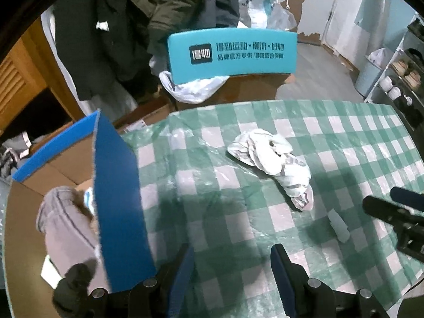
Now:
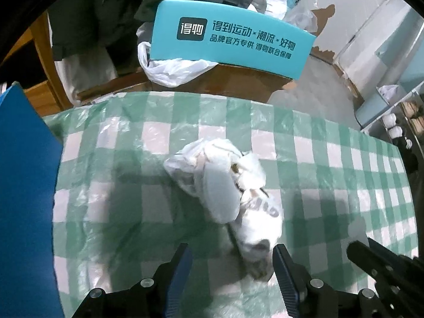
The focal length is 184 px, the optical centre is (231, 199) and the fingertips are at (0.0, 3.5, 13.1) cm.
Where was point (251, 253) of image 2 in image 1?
[294, 191]
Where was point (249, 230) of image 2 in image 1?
[290, 177]
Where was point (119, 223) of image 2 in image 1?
[204, 193]
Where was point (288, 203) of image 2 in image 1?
[311, 164]
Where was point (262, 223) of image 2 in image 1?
[297, 171]
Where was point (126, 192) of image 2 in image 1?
[204, 173]
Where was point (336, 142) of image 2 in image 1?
[335, 114]
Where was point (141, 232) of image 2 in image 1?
[221, 196]
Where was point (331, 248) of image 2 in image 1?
[352, 190]
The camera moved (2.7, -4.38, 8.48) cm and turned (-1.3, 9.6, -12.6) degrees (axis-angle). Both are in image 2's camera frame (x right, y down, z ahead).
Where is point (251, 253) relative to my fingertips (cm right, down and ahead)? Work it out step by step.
Match in image 1: (294, 191)
Lens distortion: small
Without the rotation = (294, 191) rotated by (1.3, -9.6, 12.6) degrees = (262, 197)
Shift in y = 197 - 253 = -56 px
Pixels from centre = 197 - 199 = -2 px
Depth = (focal length * move down - pixels from centre * move ahead) / shift = (184 * (-4.38) - (-2) * 8.48) / (-56) = (-805.92 - (-16.96)) / (-56) = -788.96 / (-56) = 14.1 cm
Right of the camera ≈ 1.6 cm
Down from the camera ≈ 4.3 cm
Offset = (right, down, depth) - fingertips = (1.6, 4.3, 14.1) - (0.0, 3.5, 13.1) = (1.6, 0.8, 1.0) cm
If I closed now, would that point be between the fingertips? maybe
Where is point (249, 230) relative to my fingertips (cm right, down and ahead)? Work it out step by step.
Match in image 1: (290, 177)
Lens distortion: small
Without the rotation = (290, 177) rotated by (1.3, -9.6, 12.6) degrees = (261, 183)
Shift in y = 183 - 230 = -47 px
Pixels from centre = 183 - 199 = -16 px
Depth = (focal length * move down - pixels from centre * move ahead) / shift = (184 * (-4.38) - (-16) * 8.48) / (-47) = (-805.92 - (-135.68)) / (-47) = -670.24 / (-47) = 14.3 cm
Right of the camera = (x - centre x) * depth / focal length = (249 - 231) * 14.3 / 184 = 1.4 cm
Down from the camera = (y - centre y) * depth / focal length = (230 - 199) * 14.3 / 184 = 2.4 cm
Offset = (right, down, depth) - fingertips = (1.4, 2.4, 14.3) - (0.0, 3.5, 13.1) = (1.4, -1.1, 1.2) cm
If I closed now, would that point be between the fingertips? maybe
